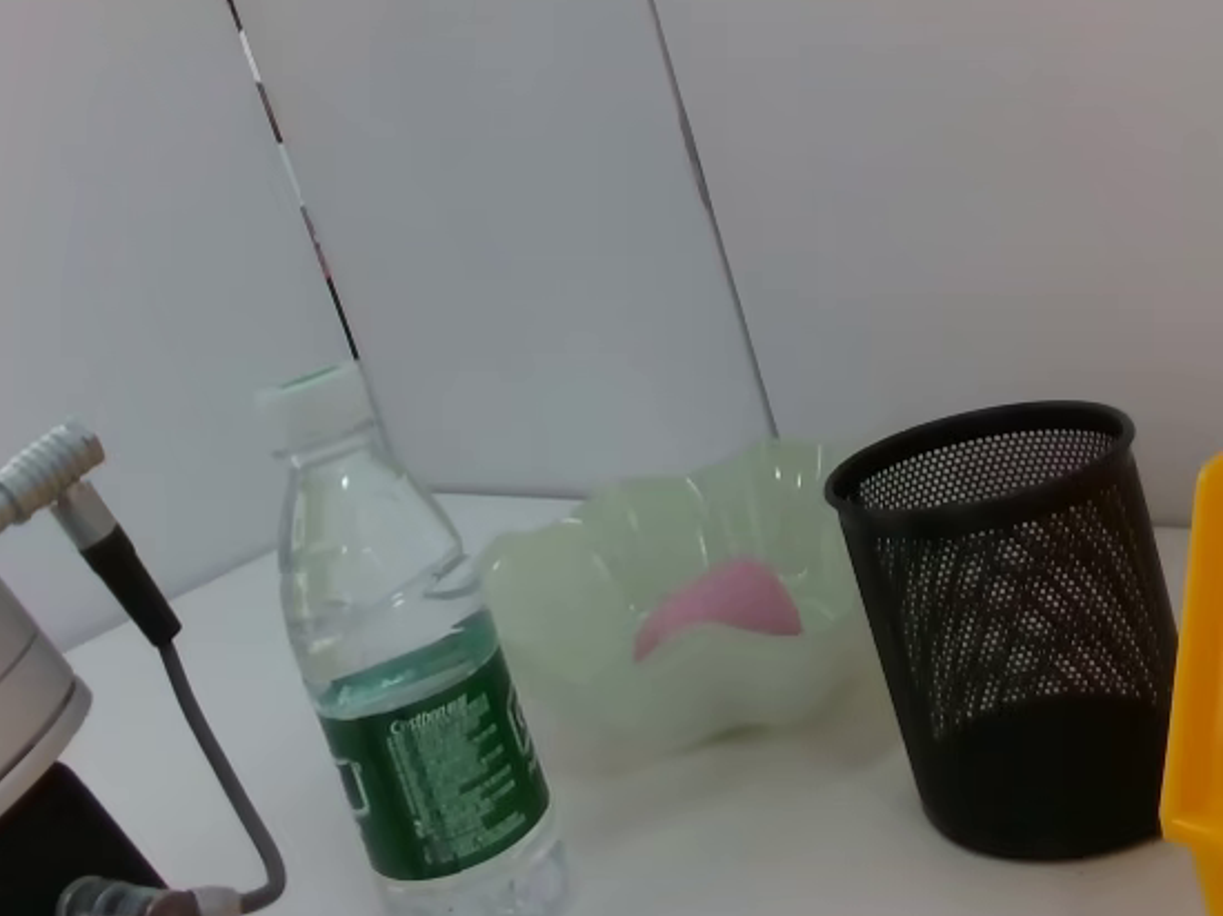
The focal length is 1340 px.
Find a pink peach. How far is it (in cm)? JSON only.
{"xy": [717, 601], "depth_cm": 48.8}
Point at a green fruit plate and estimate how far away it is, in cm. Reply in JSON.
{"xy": [568, 605], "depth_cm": 58.7}
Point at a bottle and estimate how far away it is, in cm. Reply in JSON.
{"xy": [412, 717], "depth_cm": 38.8}
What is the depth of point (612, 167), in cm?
71.7
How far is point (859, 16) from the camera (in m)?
0.567
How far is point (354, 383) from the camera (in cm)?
39.5
